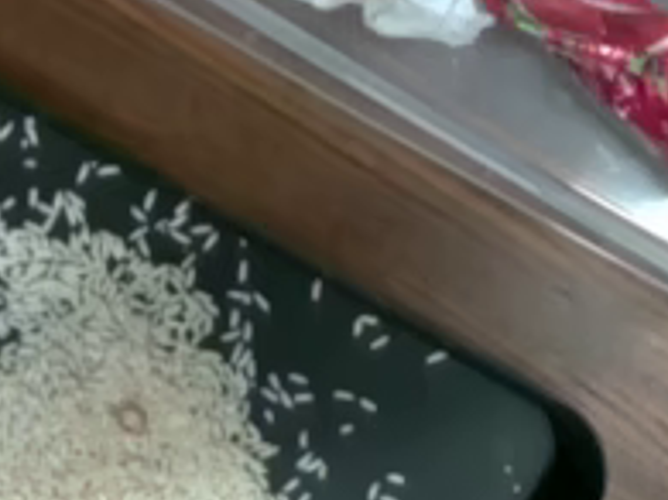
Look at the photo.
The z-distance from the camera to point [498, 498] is 0.36 metres.
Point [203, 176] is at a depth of 0.36 metres.
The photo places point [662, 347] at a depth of 0.35 metres.
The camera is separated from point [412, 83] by 0.35 metres.
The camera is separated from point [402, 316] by 0.36 metres.
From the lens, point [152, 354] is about 0.36 metres away.
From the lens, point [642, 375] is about 0.35 metres away.
